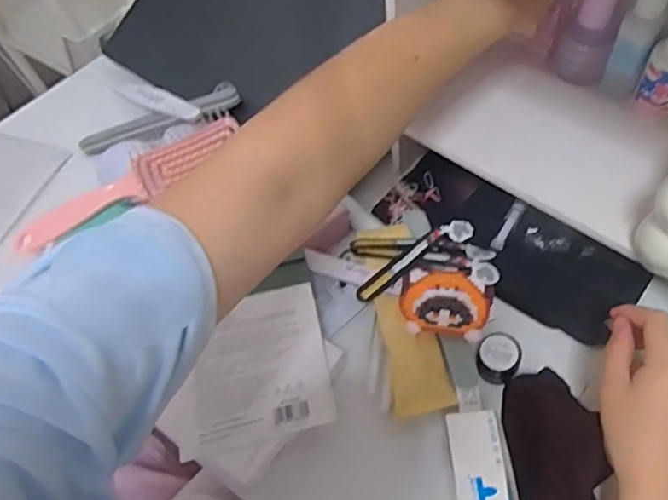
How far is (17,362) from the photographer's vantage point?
0.735 feet

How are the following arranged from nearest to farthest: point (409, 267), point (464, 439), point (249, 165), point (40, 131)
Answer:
point (249, 165) → point (464, 439) → point (409, 267) → point (40, 131)

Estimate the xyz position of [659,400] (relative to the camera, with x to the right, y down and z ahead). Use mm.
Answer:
(194, 90, 313)

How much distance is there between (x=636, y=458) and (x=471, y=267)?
0.647ft

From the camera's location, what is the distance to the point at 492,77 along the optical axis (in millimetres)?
509

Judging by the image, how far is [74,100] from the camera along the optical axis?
2.283 feet

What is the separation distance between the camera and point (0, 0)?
0.99m

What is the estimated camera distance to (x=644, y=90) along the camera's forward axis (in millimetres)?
462

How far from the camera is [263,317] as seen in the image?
1.515 ft

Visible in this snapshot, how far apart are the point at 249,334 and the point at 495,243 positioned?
0.22 m

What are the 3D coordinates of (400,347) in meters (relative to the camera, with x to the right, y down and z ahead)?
(0.053, 0.076, 0.438)

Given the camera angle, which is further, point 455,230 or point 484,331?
point 455,230

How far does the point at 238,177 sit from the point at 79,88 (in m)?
0.48

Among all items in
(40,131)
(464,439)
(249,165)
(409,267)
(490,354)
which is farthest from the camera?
(40,131)

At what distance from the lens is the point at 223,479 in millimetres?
412

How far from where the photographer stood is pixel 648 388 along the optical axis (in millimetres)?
319

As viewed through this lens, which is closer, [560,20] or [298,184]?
[298,184]

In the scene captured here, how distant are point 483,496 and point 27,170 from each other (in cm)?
54.0

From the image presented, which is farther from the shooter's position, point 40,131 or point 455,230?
point 40,131

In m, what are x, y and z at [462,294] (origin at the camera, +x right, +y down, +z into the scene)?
(0.106, 0.036, 0.451)

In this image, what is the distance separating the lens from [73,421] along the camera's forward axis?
0.23 metres

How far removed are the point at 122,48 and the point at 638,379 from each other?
2.187 feet

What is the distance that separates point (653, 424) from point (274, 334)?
0.28 metres
